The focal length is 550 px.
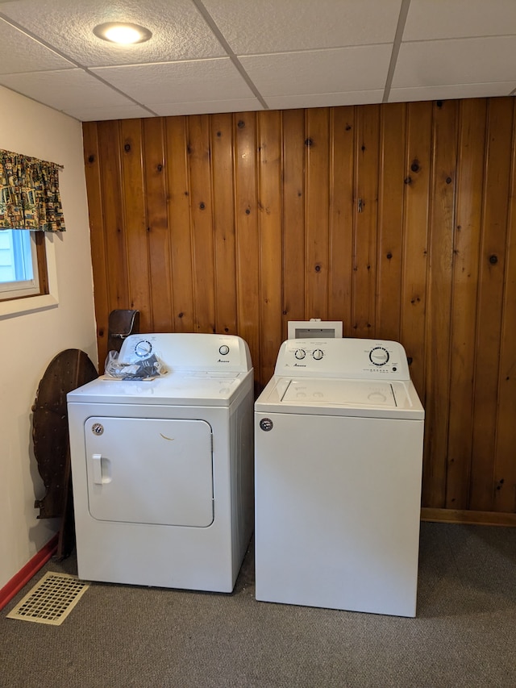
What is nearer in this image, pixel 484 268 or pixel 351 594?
pixel 351 594

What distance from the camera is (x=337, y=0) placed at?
1586 mm

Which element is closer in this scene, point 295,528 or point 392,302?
point 295,528

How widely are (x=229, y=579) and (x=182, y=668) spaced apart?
17.5 inches

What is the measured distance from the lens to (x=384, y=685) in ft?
6.22

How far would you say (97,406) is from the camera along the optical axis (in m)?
2.37

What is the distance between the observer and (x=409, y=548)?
2.21 m

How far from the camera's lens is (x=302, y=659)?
2.03 metres

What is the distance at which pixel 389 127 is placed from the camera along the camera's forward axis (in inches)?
108

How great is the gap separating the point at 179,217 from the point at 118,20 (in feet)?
4.36

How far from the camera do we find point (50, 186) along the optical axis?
2.61 meters

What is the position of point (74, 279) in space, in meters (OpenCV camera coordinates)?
(-0.98, -0.34, 2.93)

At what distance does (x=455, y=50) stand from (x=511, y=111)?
811 millimetres

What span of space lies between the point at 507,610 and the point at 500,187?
6.29 ft

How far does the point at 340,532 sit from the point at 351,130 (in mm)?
1926

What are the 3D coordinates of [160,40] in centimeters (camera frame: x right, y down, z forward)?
(-33, -102, 186)

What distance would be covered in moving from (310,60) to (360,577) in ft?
6.72

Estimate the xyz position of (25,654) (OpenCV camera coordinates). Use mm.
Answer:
(-872, 1164, 2059)

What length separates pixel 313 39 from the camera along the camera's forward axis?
6.11 ft

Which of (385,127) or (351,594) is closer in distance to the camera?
(351,594)

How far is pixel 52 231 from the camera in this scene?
2691 mm
